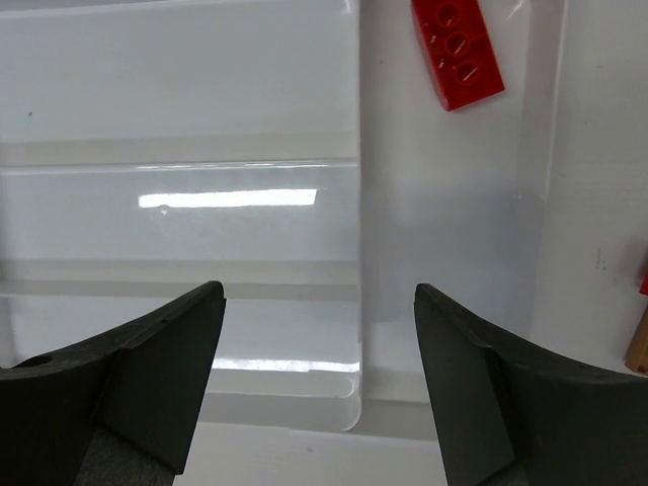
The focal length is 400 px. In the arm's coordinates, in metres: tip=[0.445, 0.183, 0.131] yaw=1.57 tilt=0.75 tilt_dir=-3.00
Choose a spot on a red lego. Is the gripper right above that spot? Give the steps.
Red lego: at (451, 27)
Going straight down, the gripper lands at: (346, 249)
Gap right in the image ~ 0.057 m
Gap up in the image ~ 0.123 m
Image right, in the arm's axes = (cos(yaw), sin(yaw)) = (cos(1.57), sin(1.57)) = (0.001, 1.000)
Image up, in the arm's axes = (-sin(yaw), cos(yaw)) = (-1.000, 0.001)
Move = gap right * image right + gap up * image up = 0.057 * (0.001, 1.000) + 0.123 * (-1.000, 0.001) = (-0.123, 0.057) m
Target = tip + move = (0.445, 0.183) + (-0.123, 0.057) = (0.322, 0.240) m
Length of the move = sqrt((-0.123)**2 + 0.057**2) = 0.136 m
Lined up (within 0.02 m)? 0.136 >= 0.02, so no
